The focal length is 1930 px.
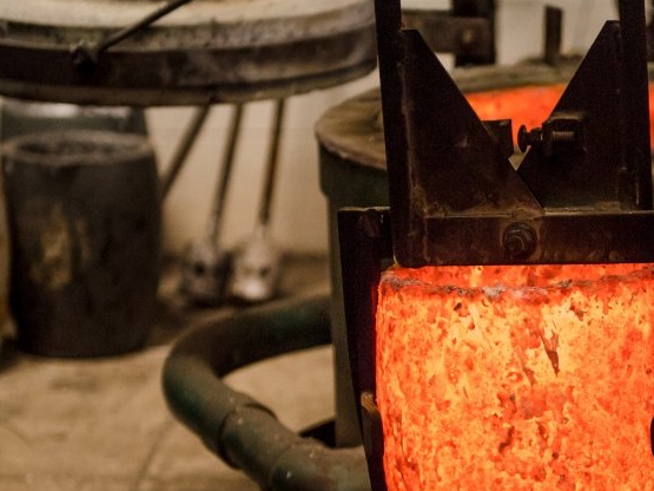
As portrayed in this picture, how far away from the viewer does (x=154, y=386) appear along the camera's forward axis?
4354mm

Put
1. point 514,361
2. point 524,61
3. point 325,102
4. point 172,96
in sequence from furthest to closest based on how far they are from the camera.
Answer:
point 325,102 > point 524,61 > point 172,96 > point 514,361

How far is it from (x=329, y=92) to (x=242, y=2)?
8.69ft

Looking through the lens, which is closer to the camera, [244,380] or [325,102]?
[244,380]

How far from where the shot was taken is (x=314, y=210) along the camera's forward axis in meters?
5.29

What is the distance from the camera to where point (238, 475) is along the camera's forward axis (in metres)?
3.79

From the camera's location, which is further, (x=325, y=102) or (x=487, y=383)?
(x=325, y=102)

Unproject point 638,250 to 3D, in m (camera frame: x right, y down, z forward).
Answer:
(0.23, 0.00, 1.40)

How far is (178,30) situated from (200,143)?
2720 millimetres

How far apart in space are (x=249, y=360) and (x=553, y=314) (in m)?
1.77

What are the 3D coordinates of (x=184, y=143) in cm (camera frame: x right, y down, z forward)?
(-36, -26, 502)

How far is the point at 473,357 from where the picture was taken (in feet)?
4.45

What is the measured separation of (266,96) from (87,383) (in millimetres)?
1874

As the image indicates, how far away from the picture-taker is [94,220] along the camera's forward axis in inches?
177

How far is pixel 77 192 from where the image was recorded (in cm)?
448

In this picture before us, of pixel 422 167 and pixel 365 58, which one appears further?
pixel 365 58

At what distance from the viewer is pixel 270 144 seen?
5088 mm

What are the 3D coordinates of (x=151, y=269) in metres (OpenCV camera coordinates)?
(-0.41, 0.06, 4.60)

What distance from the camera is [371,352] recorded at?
4.91ft

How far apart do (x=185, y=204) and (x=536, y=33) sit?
1092 mm

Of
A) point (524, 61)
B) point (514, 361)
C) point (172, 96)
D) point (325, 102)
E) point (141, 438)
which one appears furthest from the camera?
point (325, 102)

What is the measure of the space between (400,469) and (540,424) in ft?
0.46

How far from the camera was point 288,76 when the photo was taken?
2.67m
